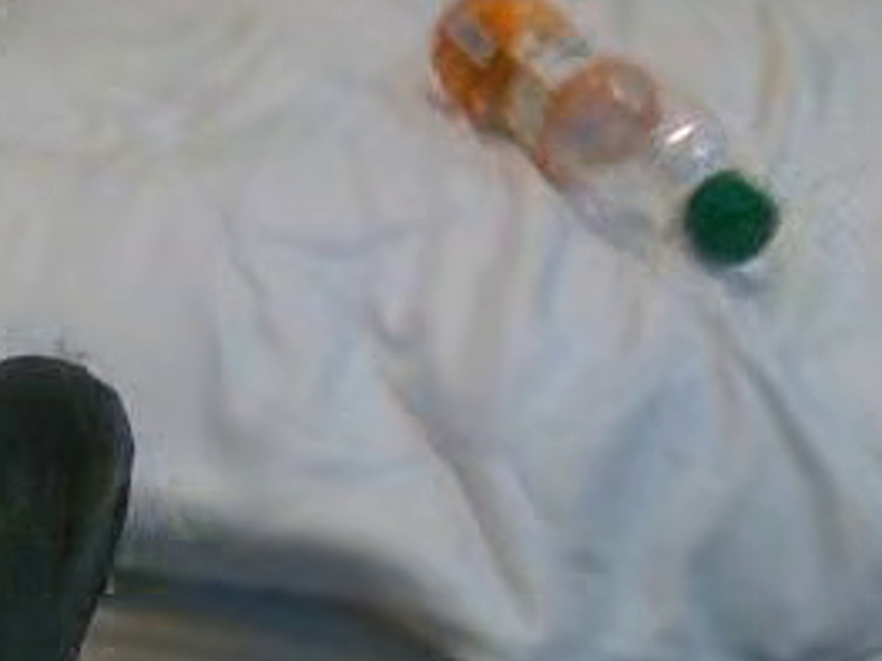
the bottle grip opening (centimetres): 6
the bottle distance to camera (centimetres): 54
